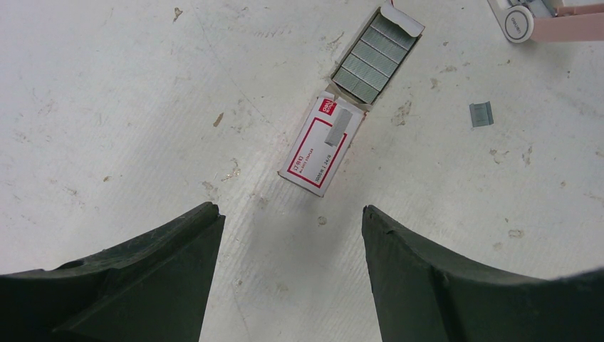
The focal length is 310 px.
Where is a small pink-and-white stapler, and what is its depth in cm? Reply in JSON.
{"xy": [540, 21], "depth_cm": 21.1}
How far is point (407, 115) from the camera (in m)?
0.23
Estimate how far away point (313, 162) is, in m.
0.21
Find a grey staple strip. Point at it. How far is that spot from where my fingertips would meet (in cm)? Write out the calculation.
Where the fingertips would meet: at (289, 209), depth ≈ 14.9 cm
Grey staple strip: at (342, 120), depth ≈ 21.4 cm
Forward = object depth − fingertip depth = 21.4 − 14.9 = 6.5 cm
Right of the fingertips ≈ 3.5 cm
Down from the fingertips ≈ -5.4 cm
Distance = √(forward² + right² + down²) = √(6.5² + 3.5² + (-5.4)²) = 9.1 cm
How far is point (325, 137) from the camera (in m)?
0.21
